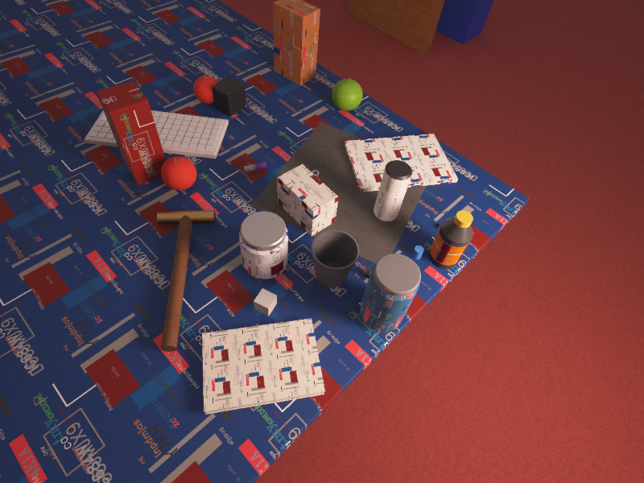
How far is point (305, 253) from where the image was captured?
0.829 m

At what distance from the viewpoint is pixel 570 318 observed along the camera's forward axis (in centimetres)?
148.9

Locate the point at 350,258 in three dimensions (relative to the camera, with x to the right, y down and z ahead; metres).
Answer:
(0.053, 0.032, 0.775)

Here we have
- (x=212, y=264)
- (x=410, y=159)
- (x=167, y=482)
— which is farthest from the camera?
(x=410, y=159)

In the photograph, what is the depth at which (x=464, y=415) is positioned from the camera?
1262 millimetres

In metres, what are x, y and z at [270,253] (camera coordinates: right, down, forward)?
(-0.089, 0.020, 0.719)

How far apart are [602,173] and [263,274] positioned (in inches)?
74.74

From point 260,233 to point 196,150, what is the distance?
14.16 inches

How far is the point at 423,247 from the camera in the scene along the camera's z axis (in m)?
0.830

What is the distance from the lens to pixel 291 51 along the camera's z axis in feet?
3.618

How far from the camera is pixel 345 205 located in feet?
2.990

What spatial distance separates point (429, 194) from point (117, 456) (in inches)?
30.13

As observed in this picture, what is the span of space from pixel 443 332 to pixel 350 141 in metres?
0.764

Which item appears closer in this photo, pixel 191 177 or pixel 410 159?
pixel 191 177

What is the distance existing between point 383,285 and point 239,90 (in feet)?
2.179

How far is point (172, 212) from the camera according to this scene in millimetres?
830

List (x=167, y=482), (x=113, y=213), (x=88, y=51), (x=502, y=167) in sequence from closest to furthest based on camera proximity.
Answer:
(x=167, y=482) → (x=113, y=213) → (x=88, y=51) → (x=502, y=167)

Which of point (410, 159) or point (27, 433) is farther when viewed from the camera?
point (410, 159)

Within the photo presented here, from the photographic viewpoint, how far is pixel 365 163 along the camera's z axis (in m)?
0.978

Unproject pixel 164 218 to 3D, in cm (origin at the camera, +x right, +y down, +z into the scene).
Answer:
(-31.1, -4.5, 82.6)

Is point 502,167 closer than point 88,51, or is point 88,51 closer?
point 88,51

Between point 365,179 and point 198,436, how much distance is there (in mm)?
611

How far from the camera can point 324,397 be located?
0.669 meters
